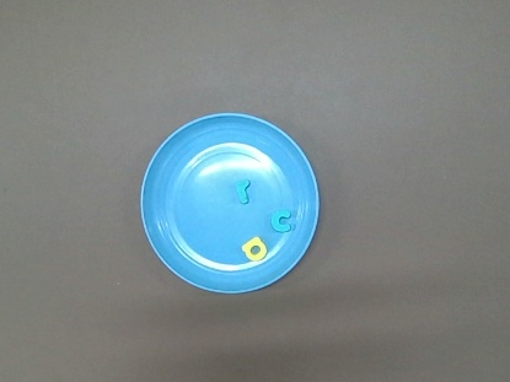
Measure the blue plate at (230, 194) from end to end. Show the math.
Physical span ≈ 19.7 cm
Opposite edges: (167, 140), (293, 265)
Span in the image = √((293 - 167)² + (265 - 140)²) = 177 px
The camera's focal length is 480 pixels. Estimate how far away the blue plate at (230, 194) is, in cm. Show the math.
Distance from the camera = focal length × physical span / span in the image = 480 × 19.7 / 177 = 53.4 cm
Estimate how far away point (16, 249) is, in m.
0.576
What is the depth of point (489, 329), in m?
0.551
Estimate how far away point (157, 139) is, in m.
0.543
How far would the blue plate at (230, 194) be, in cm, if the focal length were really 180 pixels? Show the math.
Distance from the camera = focal length × physical span / span in the image = 180 × 19.7 / 177 = 20.0 cm
